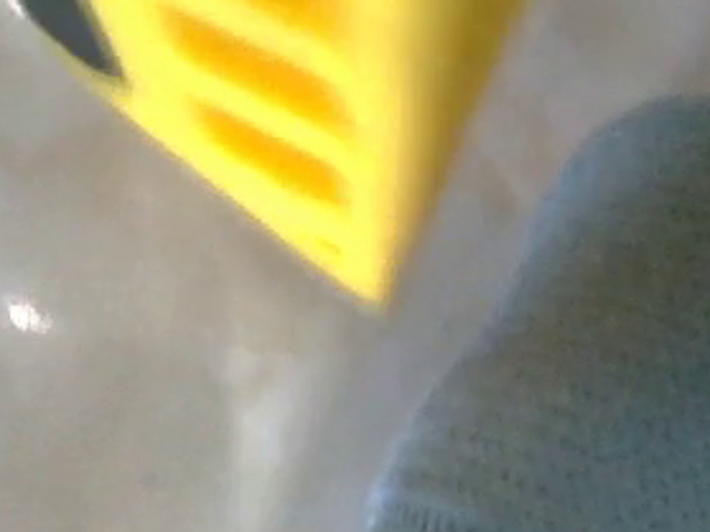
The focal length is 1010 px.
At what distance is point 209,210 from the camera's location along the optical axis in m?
0.11

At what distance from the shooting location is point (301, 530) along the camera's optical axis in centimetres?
10.5

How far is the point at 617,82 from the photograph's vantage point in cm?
12.8

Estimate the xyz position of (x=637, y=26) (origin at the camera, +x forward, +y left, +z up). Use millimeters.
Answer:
(130, -36, 31)

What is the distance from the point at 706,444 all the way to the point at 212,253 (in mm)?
60

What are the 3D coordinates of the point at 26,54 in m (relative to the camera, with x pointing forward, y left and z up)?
(0.104, 0.031, 0.020)

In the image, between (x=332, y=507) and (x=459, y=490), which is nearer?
(x=459, y=490)

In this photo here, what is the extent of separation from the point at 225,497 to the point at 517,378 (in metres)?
0.05

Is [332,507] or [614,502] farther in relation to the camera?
[332,507]

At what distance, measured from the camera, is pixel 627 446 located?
62 mm

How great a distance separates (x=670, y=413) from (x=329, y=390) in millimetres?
51

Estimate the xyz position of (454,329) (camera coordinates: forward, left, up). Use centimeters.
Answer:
(11.5, -1.1, -0.7)

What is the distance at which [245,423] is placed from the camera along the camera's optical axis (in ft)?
0.34

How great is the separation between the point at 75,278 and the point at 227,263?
1.5 cm

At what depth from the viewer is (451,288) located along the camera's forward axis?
115 millimetres

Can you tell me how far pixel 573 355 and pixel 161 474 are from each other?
0.166ft

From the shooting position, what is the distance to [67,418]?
99 mm

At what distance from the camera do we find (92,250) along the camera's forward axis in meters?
0.10

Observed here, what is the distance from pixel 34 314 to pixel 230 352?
1.9 cm

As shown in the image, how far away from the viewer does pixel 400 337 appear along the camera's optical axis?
112mm

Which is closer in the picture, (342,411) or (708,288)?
(708,288)
